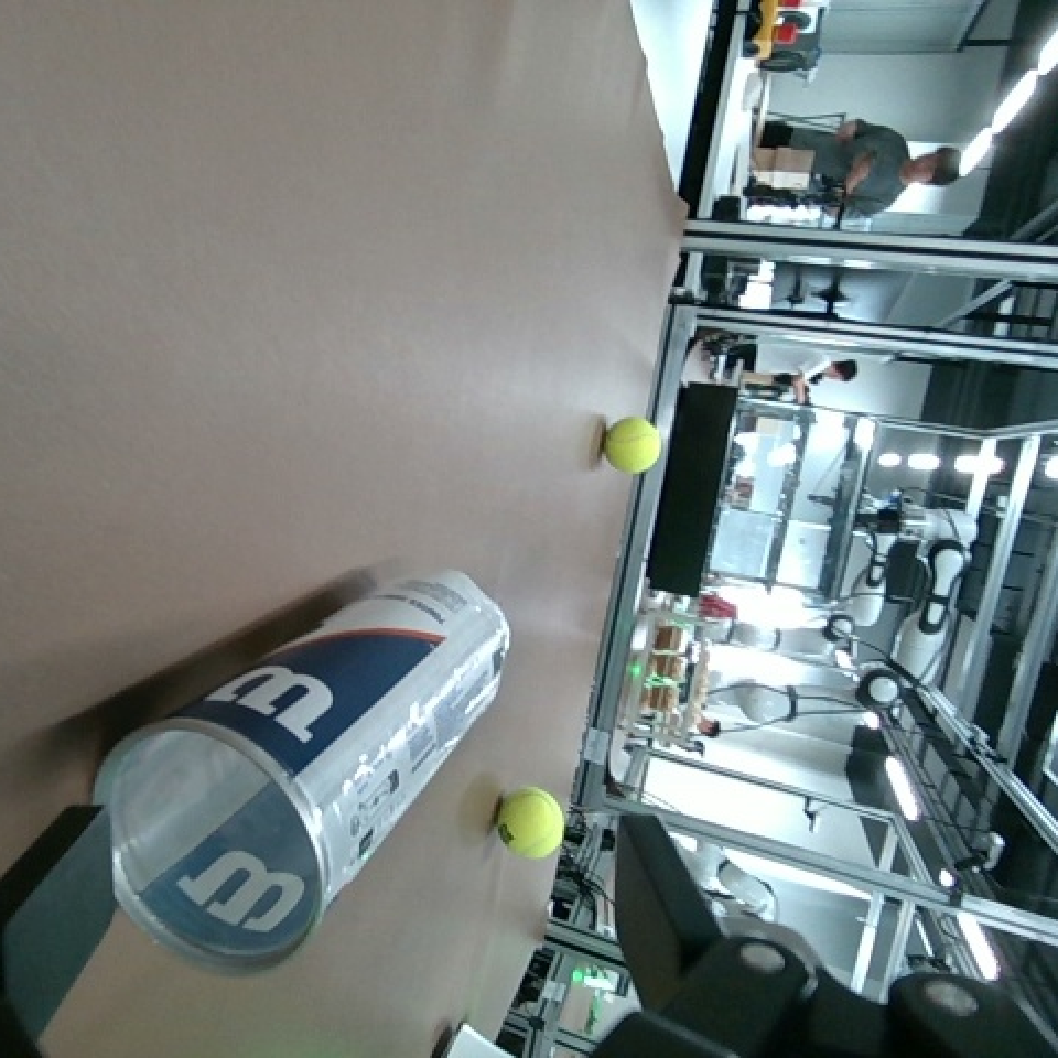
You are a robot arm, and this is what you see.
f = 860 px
Which way must the camera pan, right or left, for the can at [252, 799] to arrive at the middle of the frame?
Answer:
left
In a left-right flipped copy of this picture, which side would the can at [252, 799] be on relative to the ball at [532, 816], left or right?
Answer:
right
